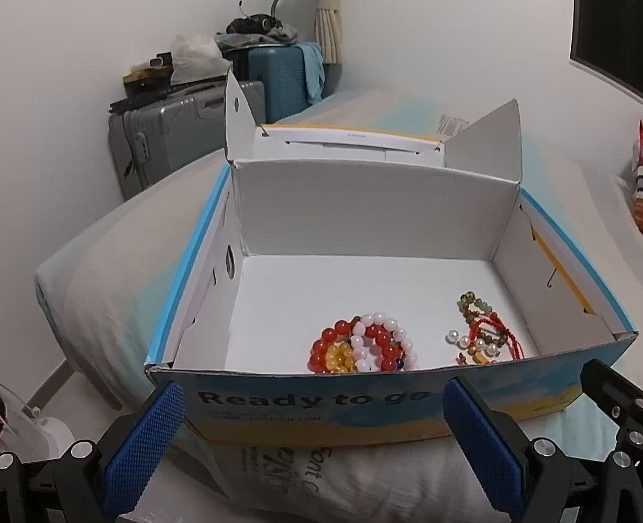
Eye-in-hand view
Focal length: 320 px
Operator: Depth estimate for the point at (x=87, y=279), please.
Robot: around 13.8 inches
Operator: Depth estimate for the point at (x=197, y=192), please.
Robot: around 19.3 inches
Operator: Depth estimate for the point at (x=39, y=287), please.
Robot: around 16.1 inches
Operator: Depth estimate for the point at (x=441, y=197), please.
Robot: around 13.3 inches
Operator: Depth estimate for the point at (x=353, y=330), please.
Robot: around 10.5 inches
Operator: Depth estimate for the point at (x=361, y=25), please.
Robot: around 43.4 inches
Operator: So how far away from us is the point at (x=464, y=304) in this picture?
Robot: around 12.5 inches
